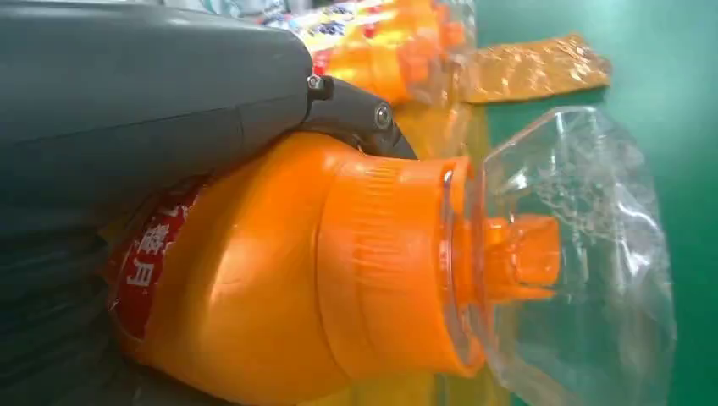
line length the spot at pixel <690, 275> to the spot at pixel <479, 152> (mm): 137
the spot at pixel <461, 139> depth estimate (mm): 273
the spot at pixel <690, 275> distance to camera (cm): 16
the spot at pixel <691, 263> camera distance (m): 0.16
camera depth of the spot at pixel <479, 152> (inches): 10
